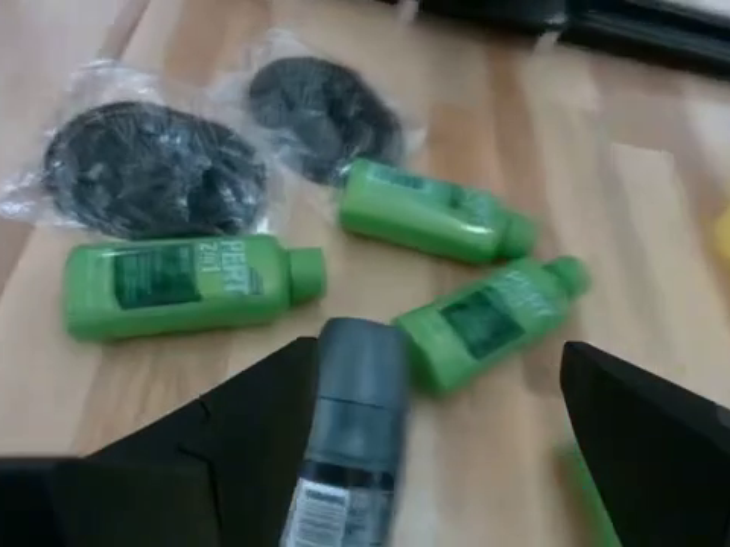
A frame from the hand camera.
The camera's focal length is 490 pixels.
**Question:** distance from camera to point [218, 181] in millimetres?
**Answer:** 239 mm

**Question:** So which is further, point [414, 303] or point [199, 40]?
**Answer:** Point [199, 40]

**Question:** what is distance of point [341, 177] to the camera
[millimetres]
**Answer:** 263 mm

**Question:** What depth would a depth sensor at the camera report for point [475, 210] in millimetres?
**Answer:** 239 mm

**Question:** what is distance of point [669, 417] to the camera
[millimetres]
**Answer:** 68 mm

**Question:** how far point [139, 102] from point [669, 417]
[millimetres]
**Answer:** 264 mm

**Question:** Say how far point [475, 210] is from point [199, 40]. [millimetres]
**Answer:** 211 mm

